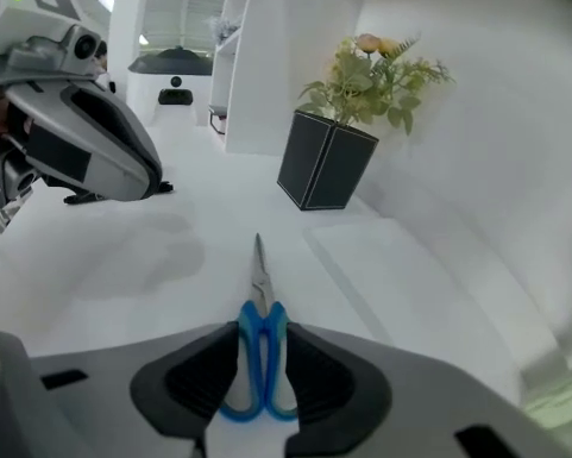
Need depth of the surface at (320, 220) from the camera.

24.5 cm

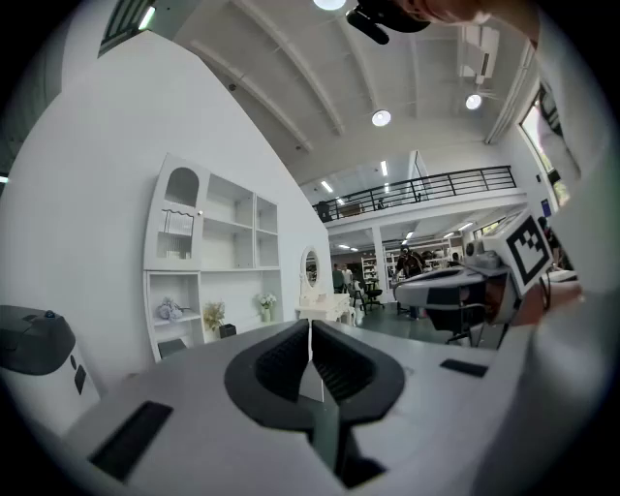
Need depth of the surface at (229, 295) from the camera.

107.6 cm

